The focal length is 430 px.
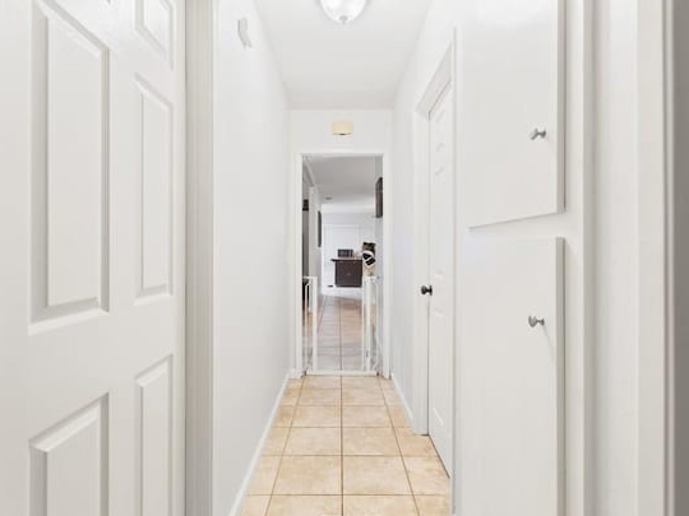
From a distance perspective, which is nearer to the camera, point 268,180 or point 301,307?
point 268,180

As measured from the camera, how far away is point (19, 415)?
67 centimetres

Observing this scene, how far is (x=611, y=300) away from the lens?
0.78 meters

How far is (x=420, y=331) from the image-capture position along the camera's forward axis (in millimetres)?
2613

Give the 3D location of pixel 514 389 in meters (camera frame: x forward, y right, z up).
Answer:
(1.16, 0.46, -0.35)

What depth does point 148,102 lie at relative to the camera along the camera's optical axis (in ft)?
3.65

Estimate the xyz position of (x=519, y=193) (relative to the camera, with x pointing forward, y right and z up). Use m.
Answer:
(1.10, 0.45, 0.17)

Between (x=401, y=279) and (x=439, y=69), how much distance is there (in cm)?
154

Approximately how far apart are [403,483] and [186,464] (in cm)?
110

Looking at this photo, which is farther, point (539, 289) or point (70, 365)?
point (539, 289)

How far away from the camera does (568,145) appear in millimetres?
891

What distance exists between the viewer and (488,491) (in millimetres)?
1340

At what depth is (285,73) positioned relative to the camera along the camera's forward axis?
10.1 feet

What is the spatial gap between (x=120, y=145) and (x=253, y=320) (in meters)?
1.30

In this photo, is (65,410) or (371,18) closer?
(65,410)

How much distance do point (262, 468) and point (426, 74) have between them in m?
2.21

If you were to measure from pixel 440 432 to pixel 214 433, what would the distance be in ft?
4.36

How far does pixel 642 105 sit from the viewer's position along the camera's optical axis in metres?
0.68

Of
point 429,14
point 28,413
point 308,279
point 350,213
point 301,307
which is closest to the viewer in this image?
point 28,413

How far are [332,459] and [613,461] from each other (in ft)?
5.67

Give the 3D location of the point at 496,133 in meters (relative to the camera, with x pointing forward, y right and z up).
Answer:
(1.26, 0.45, 0.36)

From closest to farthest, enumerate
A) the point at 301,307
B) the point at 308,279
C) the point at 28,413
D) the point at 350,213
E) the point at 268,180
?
1. the point at 28,413
2. the point at 268,180
3. the point at 301,307
4. the point at 308,279
5. the point at 350,213

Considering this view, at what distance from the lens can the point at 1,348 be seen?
0.63 meters
